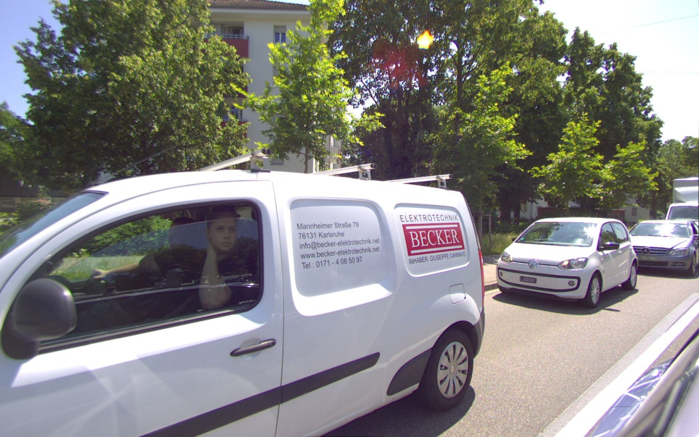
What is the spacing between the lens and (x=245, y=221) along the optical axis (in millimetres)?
1947

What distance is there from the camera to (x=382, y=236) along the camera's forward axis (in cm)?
248

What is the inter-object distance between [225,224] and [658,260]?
11.7 m

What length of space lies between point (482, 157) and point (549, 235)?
5993 millimetres

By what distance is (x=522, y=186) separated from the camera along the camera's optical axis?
81.0 feet

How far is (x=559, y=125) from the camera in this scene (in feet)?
78.4

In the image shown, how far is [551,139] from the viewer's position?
23515mm

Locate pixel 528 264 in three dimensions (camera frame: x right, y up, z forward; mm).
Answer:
(3239, -853, 6381)

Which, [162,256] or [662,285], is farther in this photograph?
[662,285]

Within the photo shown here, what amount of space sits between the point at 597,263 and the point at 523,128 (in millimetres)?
20655

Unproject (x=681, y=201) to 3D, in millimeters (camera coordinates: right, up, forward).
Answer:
(15734, 575, 16887)

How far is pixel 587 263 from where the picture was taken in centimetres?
591

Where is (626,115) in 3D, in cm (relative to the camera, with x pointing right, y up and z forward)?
(2451, 823, 3147)

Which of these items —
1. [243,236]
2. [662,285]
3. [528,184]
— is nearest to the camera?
[243,236]

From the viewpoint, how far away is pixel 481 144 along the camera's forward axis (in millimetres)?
12479

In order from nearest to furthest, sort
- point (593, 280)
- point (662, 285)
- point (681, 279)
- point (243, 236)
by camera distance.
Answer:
point (243, 236) → point (593, 280) → point (662, 285) → point (681, 279)

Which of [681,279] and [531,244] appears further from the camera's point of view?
[681,279]

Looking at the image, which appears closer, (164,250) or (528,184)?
(164,250)

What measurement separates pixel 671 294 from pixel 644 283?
43.7 inches

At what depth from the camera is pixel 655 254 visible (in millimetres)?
9548

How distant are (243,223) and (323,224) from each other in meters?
0.46

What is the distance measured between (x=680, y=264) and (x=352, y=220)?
1104 centimetres

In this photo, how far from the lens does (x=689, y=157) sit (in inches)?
1852
